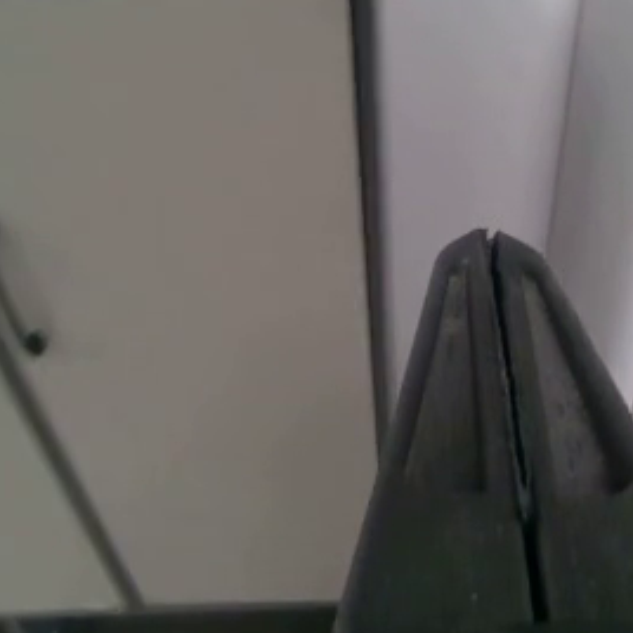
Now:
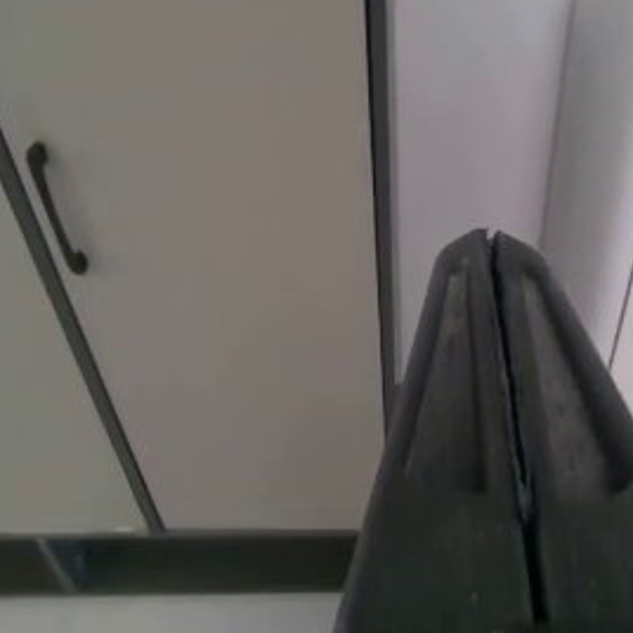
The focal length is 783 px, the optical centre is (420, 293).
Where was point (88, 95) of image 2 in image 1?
[35, 167]
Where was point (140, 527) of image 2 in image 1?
[116, 604]
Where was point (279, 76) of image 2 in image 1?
[254, 144]
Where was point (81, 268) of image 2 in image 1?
[37, 350]
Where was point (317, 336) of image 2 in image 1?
[304, 415]
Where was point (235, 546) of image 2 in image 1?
[220, 618]
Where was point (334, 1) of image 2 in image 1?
[315, 61]
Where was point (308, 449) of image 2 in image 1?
[297, 527]
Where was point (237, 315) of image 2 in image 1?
[214, 395]
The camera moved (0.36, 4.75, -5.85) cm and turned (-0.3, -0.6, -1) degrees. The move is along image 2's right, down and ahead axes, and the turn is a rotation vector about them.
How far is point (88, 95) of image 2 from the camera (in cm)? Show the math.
Same point in image 1: (35, 167)
Lens distortion: small
With the camera's turn undone = (35, 167) rotated by (0.3, 0.6, 1) degrees = (47, 157)
Parallax in y = 157 - 95 = 62 px
Pixels from centre = 157 - 293 = -136 px
Depth = (focal length × move down - pixels from centre × move ahead) / parallax = (783 × 4.75 - (-136) × (-5.85)) / 62 = (3719.25 - 795.6) / 62 = 2923.65 / 62 = 47.2 cm
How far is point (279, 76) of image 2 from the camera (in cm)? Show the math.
Same point in image 1: (254, 144)
Lens distortion: small
With the camera's turn undone = (254, 144) rotated by (0.3, 0.6, 1) degrees = (265, 137)
Parallax in y = 137 - 76 = 61 px
Pixels from centre = 137 - 293 = -156 px
Depth = (focal length × move down - pixels from centre × move ahead) / parallax = (783 × 4.75 - (-156) × (-5.85)) / 61 = (3719.25 - 912.6) / 61 = 2806.65 / 61 = 46.0 cm
